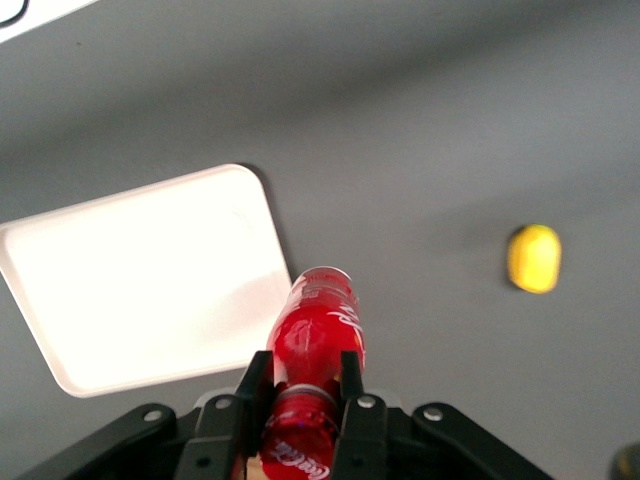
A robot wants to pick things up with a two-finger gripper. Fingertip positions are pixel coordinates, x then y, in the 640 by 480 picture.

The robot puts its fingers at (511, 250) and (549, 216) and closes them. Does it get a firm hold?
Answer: No

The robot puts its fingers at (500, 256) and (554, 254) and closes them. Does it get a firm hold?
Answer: Yes

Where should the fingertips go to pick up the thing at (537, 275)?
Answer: [[515, 289], [531, 218]]

